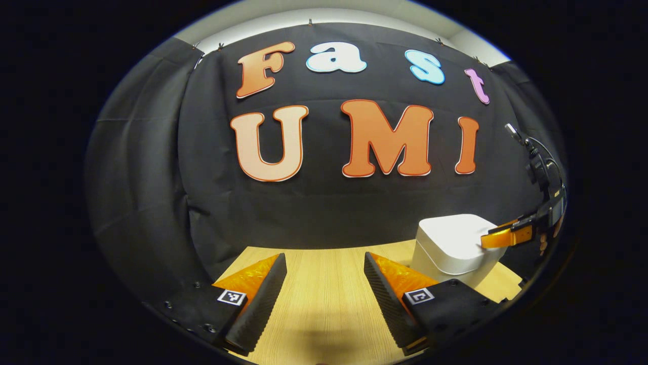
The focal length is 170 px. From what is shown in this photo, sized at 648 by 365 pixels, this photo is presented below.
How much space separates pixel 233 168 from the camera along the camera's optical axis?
578mm

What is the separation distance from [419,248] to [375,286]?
303 mm

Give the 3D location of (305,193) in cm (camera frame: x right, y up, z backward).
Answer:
(-6.1, -3.2, -59.2)

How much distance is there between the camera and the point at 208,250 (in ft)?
1.874

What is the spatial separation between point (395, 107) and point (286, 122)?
399mm

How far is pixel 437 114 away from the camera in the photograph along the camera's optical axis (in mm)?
477

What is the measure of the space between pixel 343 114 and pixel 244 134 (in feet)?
1.204

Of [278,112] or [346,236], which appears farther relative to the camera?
[346,236]

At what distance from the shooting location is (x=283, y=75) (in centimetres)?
46.5

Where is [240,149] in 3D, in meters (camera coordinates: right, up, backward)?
(-0.308, 0.156, -0.541)

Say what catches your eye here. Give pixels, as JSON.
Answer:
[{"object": "bin", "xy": [450, 248]}]

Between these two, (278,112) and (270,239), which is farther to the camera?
(270,239)

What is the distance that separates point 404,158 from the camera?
0.542 meters

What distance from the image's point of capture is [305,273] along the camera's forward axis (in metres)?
0.545

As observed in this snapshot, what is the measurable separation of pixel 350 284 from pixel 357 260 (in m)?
0.153

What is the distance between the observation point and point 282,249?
0.686m

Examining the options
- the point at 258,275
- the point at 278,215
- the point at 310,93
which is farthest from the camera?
the point at 278,215

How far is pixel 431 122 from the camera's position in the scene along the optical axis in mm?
493
